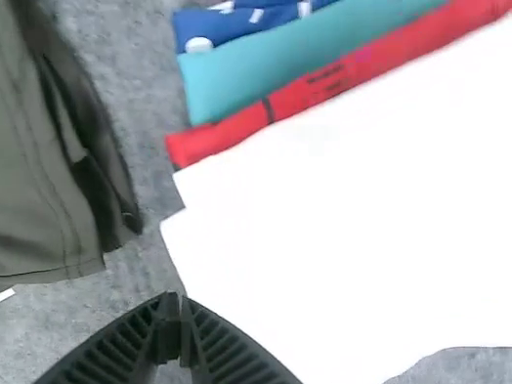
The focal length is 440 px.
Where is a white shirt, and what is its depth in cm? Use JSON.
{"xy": [346, 244], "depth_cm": 18.8}
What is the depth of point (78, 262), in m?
0.247
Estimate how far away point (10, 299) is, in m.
0.254
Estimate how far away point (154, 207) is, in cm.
24.3
